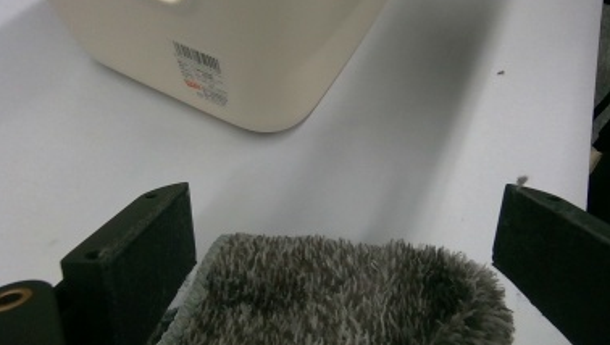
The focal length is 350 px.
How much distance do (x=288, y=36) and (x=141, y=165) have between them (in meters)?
0.119

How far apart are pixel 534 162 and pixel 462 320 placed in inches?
6.33

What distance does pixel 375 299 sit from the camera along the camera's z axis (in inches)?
4.68

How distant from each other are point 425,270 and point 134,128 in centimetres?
18.6

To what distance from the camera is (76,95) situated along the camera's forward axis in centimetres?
22.9

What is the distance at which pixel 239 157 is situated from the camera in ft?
0.693

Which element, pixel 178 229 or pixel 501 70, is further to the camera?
pixel 501 70

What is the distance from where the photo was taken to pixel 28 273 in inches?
6.86

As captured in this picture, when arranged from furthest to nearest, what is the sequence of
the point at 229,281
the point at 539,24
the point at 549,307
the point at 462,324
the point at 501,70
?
the point at 539,24 > the point at 501,70 > the point at 229,281 > the point at 462,324 > the point at 549,307

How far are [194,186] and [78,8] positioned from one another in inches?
4.36

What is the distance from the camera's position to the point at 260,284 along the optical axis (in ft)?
0.430

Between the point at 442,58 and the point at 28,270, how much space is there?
0.942 ft

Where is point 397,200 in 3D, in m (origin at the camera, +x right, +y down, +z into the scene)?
(0.053, 0.016, 0.200)

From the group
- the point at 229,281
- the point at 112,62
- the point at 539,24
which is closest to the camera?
the point at 229,281

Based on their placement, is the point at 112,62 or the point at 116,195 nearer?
the point at 116,195

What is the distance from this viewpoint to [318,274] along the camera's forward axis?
0.137 metres

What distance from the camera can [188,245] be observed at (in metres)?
0.093

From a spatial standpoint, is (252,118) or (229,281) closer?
(229,281)

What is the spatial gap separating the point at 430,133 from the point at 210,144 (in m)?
0.139

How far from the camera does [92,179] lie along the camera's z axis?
201 millimetres

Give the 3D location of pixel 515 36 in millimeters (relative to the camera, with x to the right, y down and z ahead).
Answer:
(168, -109, 274)

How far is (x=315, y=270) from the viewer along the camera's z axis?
0.138 meters

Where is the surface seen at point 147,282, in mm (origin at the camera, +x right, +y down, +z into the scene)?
(-33, 23, 74)
